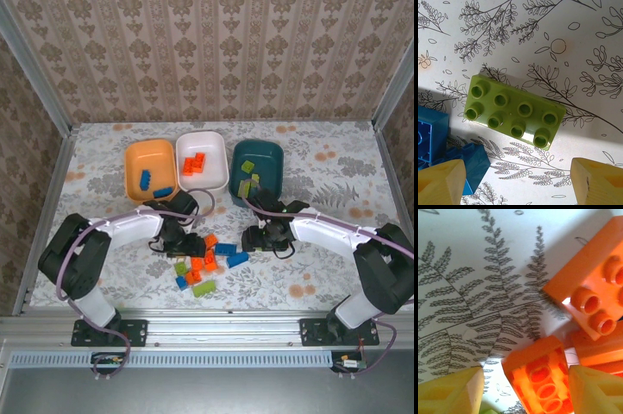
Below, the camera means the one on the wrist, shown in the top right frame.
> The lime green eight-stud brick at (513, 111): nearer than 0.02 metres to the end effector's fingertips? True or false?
false
